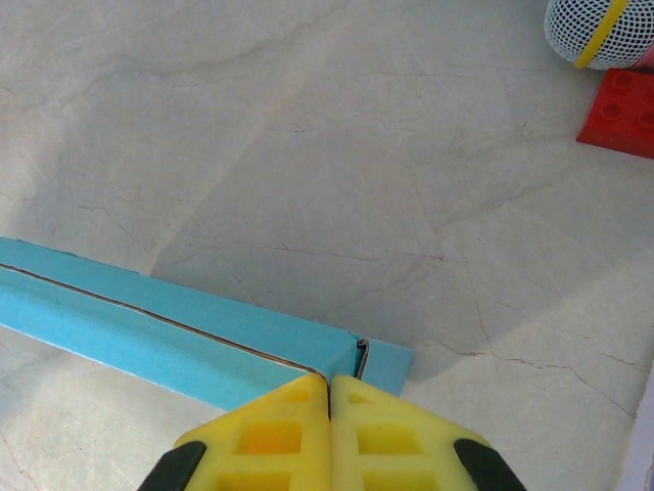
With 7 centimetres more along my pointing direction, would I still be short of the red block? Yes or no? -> Yes.
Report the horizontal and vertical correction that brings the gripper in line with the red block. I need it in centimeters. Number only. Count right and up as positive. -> (14.3, 4.8)
